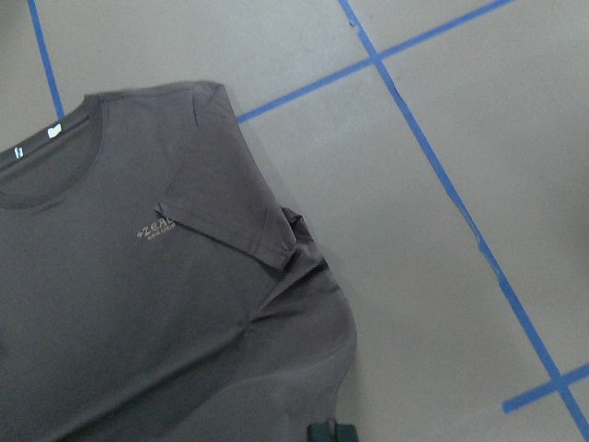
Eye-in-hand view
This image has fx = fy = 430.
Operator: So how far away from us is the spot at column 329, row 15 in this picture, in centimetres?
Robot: 51.8 cm
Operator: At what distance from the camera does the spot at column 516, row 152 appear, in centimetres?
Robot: 44.3 cm
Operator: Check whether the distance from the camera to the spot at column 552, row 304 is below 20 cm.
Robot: no
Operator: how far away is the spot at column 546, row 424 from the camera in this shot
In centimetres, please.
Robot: 37.3 cm
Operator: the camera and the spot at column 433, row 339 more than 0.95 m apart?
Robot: no
